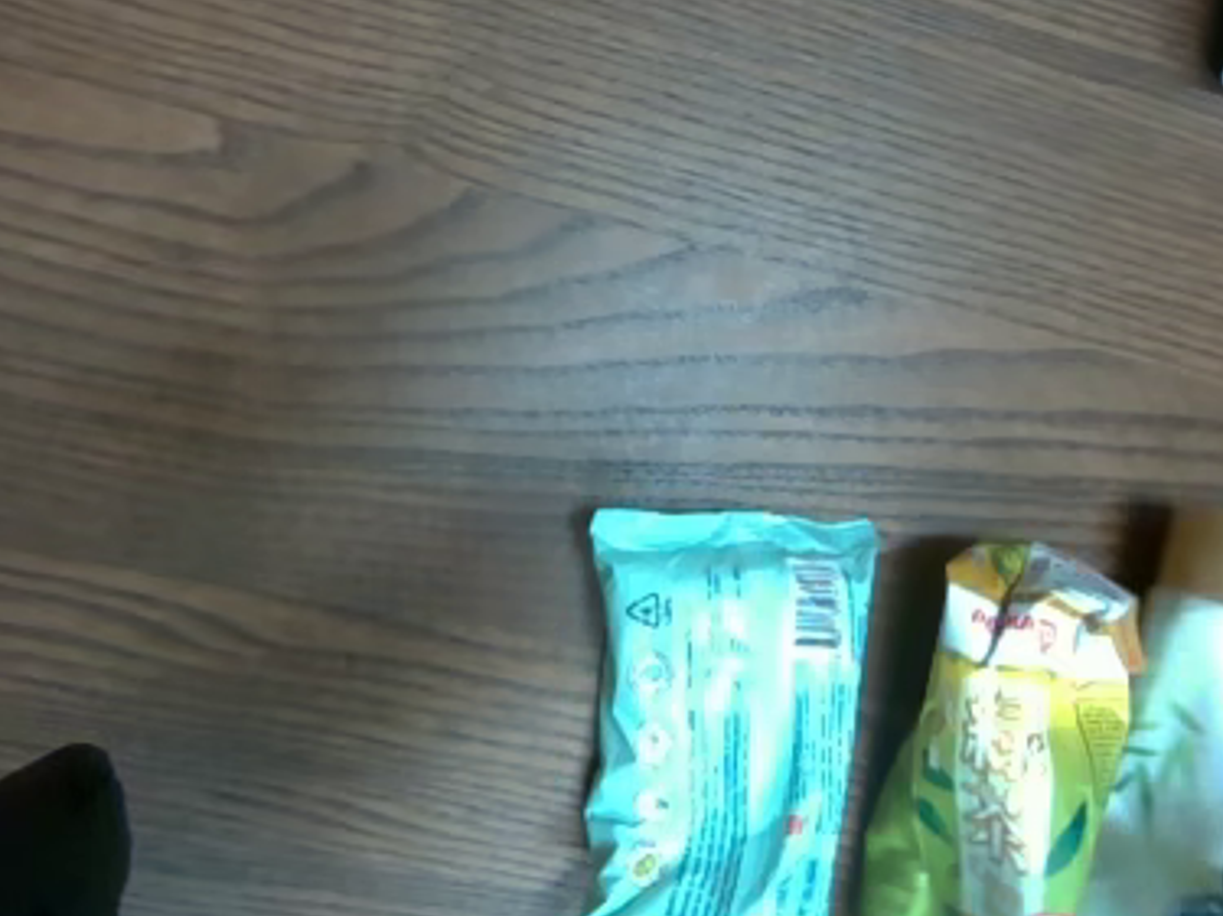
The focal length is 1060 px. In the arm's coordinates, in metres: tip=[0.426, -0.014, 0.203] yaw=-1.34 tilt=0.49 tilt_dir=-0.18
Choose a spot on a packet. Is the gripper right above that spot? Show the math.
Packet: at (735, 588)
Going straight down, the gripper lands at: (510, 542)
Offset right in the image ≈ 0.059 m
Offset up in the image ≈ -0.011 m
Image right, in the arm's axes = (cos(yaw), sin(yaw)) = (cos(-1.34), sin(-1.34)) = (0.229, -0.973)
Image up, in the arm's axes = (-sin(yaw), cos(yaw)) = (0.973, 0.229)
Move = offset right × image right + offset up × image up = 0.059 × (0.229, -0.973) + (-0.011) × (0.973, 0.229) = (0.003, -0.060) m
Target = tip + move = (0.426, -0.014) + (0.003, -0.060) = (0.429, -0.074) m
Length of the move = √(0.003² + (-0.060)²) = 0.060 m
Lined up (within 0.02 m)? 0.060 ≥ 0.02, so no
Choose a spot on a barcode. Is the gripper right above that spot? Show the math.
Barcode: at (813, 578)
Going straight down, the gripper lands at: (510, 542)
Offset right in the image ≈ 0.082 m
Offset up in the image ≈ -0.009 m
Image right, in the arm's axes = (cos(yaw), sin(yaw)) = (cos(-1.34), sin(-1.34)) = (0.229, -0.973)
Image up, in the arm's axes = (-sin(yaw), cos(yaw)) = (0.973, 0.229)
Move = offset right × image right + offset up × image up = 0.082 × (0.229, -0.973) + (-0.009) × (0.973, 0.229) = (0.010, -0.082) m
Target = tip + move = (0.426, -0.014) + (0.010, -0.082) = (0.436, -0.096) m
Length of the move = √(0.010² + (-0.082)²) = 0.083 m
Lined up (within 0.02 m)? 0.083 ≥ 0.02, so no
